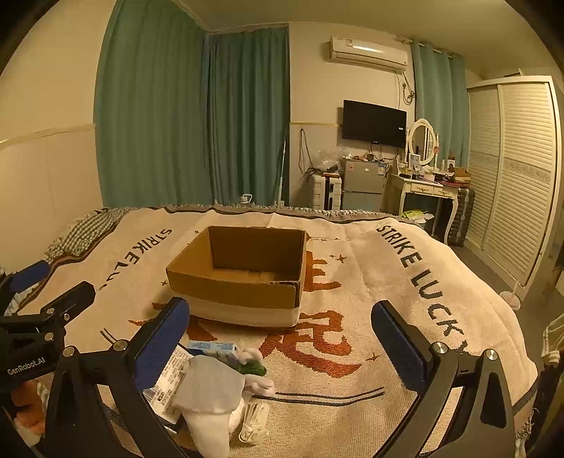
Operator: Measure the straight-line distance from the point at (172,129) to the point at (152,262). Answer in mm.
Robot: 1472 mm.
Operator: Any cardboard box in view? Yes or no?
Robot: Yes.
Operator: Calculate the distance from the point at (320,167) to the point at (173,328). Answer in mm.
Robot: 1957 mm.
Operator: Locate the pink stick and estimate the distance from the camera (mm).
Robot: Not in view.
